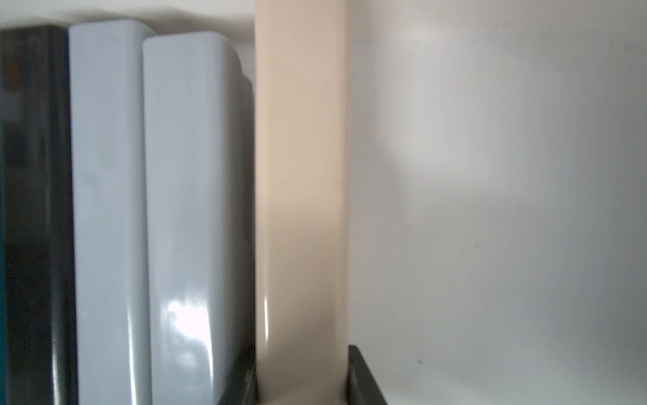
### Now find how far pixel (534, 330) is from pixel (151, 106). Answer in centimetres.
14.9 cm.

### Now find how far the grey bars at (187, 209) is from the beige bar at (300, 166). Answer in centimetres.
3.5 cm.

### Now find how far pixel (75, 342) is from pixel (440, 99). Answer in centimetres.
14.8 cm.

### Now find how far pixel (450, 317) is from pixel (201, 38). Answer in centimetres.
12.3 cm.

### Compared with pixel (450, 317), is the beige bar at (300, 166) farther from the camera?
No.

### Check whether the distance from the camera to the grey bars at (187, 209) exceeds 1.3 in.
Yes.

